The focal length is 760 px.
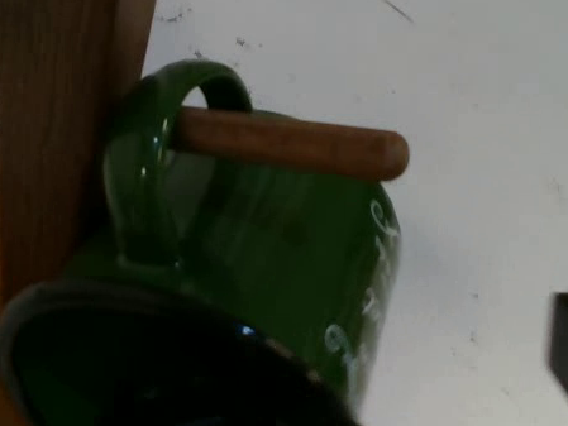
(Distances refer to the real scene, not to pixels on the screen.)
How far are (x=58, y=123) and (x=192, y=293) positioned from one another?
43mm

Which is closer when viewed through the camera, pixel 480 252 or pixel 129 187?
pixel 129 187

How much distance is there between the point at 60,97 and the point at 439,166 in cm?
26.2

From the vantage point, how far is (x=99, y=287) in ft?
0.50

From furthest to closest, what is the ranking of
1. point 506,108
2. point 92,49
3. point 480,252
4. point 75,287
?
1. point 506,108
2. point 480,252
3. point 75,287
4. point 92,49

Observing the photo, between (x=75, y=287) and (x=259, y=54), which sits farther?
(x=259, y=54)

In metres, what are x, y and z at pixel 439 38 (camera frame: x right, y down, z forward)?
(0.087, -0.098, 0.428)

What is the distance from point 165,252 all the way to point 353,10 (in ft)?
0.96

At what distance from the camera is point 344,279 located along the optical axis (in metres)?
0.18

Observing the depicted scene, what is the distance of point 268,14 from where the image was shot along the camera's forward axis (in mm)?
399

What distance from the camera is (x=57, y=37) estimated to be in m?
0.13

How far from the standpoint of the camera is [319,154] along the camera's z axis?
13.9cm

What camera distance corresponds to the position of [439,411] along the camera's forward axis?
30.9 cm

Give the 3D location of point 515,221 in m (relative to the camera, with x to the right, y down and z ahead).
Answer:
(0.112, 0.004, 0.373)

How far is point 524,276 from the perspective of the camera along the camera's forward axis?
1.173 ft

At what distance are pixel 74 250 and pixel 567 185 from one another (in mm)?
287

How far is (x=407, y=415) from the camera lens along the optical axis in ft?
1.00

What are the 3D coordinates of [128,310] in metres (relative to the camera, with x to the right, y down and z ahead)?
(-0.030, 0.019, 0.150)

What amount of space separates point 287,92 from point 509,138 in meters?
0.12

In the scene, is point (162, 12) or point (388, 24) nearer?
point (162, 12)

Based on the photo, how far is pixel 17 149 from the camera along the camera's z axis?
0.16 meters

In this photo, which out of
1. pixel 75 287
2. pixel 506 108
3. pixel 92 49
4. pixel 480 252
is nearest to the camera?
pixel 92 49
